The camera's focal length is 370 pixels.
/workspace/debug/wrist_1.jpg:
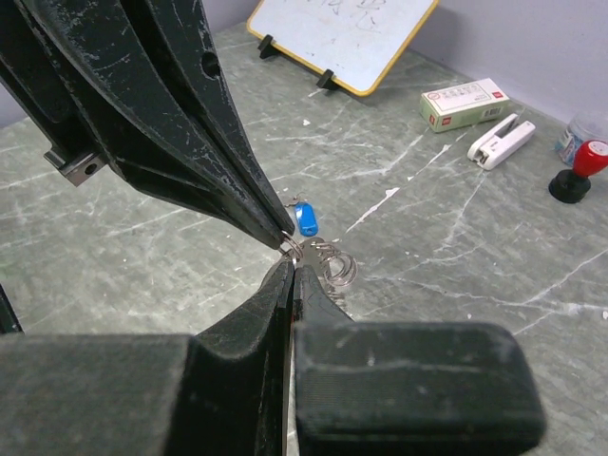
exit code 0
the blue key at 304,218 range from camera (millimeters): 452
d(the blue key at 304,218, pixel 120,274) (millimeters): 219
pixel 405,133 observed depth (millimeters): 546
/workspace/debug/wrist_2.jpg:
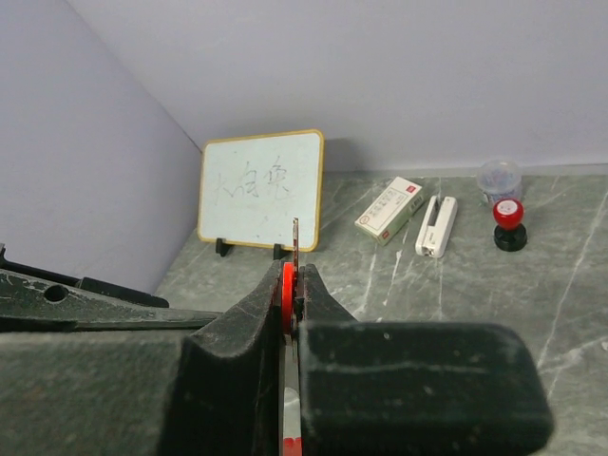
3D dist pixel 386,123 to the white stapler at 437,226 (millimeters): 206
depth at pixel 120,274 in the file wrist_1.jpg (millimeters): 420
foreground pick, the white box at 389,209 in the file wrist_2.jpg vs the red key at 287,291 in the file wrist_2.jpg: red key
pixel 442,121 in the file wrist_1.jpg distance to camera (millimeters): 527
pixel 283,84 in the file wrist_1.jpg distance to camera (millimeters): 625
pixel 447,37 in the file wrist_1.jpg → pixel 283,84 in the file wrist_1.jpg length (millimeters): 298
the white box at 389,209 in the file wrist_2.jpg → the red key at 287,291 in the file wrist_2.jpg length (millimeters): 518
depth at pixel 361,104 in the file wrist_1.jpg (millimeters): 588
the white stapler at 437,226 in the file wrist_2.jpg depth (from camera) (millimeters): 557
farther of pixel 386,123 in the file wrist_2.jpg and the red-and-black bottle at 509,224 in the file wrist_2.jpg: pixel 386,123 in the file wrist_2.jpg
